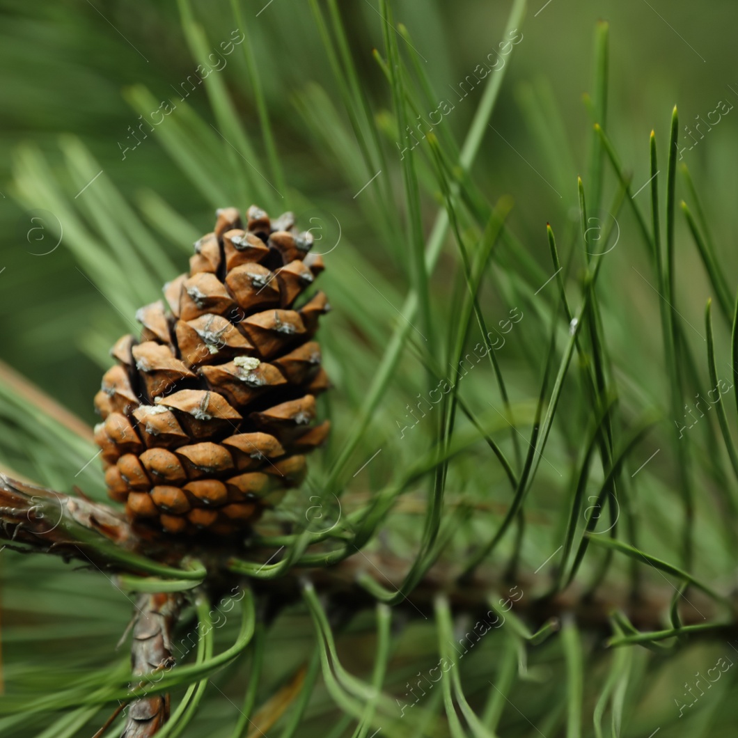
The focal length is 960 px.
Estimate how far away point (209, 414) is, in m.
0.14
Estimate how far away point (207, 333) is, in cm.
14.7
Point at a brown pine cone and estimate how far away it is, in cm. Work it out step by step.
Location: (218, 384)
Edges: (167, 531), (287, 213)
Apparent size = √((287 − 167)² + (531 − 213)²) = 340 px
Physical size ≈ 5.3 cm
Depth = focal length × physical size ÷ apparent size = 960 × 5.3 ÷ 340 = 15.0 cm
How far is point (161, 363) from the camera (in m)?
0.15
